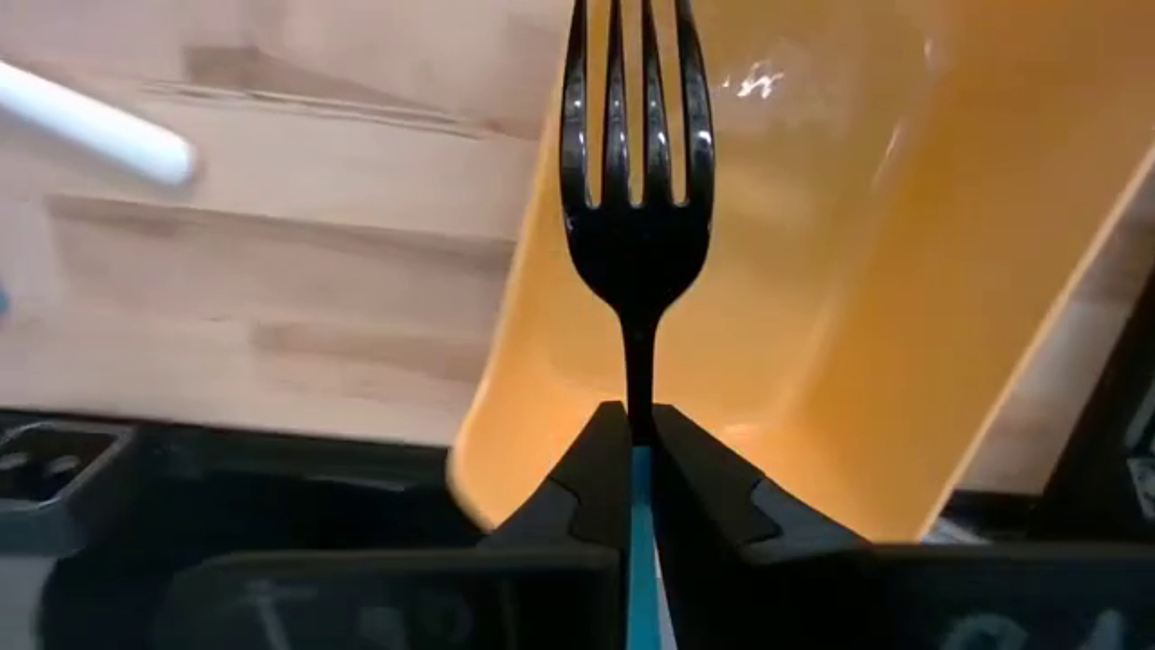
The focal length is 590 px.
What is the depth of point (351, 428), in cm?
25.9
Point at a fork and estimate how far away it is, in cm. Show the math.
Position in the image: (639, 244)
Endpoints: (565, 222), (710, 222)
Apparent size = 710 − 565 = 145 px
Physical size ≈ 2.3 cm
Distance = focal length × physical size ÷ apparent size = 590 × 2.3 ÷ 145 = 9.4 cm
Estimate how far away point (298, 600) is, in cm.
3.5
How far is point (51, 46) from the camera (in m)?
0.199
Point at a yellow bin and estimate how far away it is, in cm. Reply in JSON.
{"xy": [932, 125], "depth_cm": 20.3}
